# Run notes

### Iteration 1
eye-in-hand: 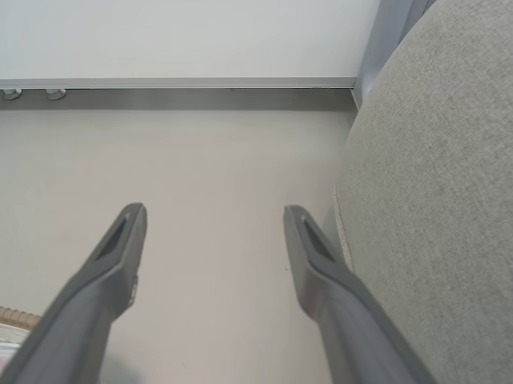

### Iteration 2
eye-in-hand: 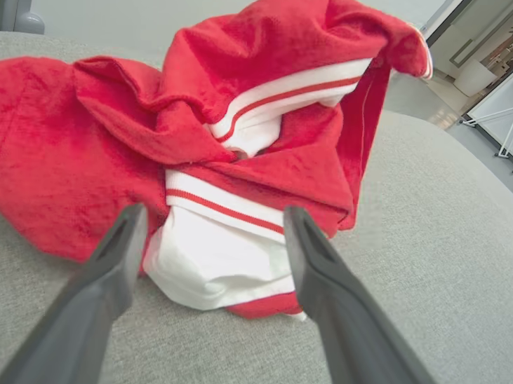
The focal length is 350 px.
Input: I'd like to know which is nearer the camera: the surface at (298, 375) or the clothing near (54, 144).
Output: The clothing near (54, 144)
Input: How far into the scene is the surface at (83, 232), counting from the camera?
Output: ~145 mm
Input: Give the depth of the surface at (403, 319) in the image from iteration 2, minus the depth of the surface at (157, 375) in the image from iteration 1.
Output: -62 mm
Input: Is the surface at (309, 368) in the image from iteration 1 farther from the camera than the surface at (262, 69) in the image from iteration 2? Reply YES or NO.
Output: YES
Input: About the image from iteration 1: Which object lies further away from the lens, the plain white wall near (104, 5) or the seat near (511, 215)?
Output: The plain white wall
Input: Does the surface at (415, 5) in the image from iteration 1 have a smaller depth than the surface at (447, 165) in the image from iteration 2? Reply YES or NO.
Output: YES
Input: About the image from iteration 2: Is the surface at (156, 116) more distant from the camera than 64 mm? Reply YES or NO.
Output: YES
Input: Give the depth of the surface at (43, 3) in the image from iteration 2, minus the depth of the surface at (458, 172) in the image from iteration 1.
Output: 291 mm
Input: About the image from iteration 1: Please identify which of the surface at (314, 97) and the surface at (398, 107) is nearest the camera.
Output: The surface at (398, 107)
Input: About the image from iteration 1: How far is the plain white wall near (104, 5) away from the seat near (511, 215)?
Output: ~504 mm
